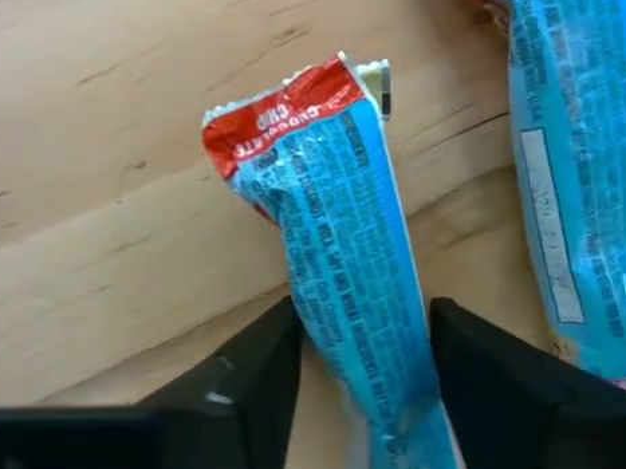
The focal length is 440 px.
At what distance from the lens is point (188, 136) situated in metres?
0.10

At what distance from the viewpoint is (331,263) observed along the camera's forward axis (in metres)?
0.08

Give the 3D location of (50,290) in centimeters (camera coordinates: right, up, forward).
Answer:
(-6.5, -1.4, 10.8)

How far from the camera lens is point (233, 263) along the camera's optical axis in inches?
4.23

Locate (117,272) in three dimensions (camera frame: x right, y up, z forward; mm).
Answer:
(-48, -9, 107)

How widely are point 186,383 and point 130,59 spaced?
0.08 m

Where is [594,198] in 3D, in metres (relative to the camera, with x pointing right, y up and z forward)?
(0.057, 0.007, 0.085)

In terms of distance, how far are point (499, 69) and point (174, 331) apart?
10.2cm

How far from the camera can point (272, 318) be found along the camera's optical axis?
0.09 m

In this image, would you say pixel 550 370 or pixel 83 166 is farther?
pixel 83 166

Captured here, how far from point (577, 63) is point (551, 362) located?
0.178 feet

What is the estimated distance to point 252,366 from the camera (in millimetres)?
69

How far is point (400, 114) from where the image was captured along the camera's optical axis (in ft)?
0.34

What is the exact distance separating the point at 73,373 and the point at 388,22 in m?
0.12

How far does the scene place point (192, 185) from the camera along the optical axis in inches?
4.13

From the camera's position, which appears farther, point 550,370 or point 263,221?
point 263,221

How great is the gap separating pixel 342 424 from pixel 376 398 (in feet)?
0.10

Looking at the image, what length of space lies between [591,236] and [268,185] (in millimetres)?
67

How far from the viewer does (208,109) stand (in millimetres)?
102

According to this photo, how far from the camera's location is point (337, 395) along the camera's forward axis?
0.371ft

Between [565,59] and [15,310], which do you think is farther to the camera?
[15,310]
